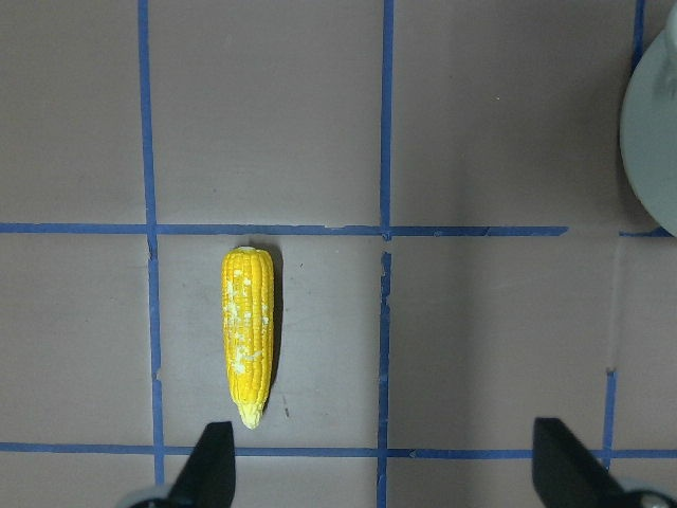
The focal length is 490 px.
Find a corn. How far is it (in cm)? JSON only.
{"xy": [248, 265], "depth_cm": 46.4}
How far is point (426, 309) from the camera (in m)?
0.502
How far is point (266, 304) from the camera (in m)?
0.474
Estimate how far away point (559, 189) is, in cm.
48.7
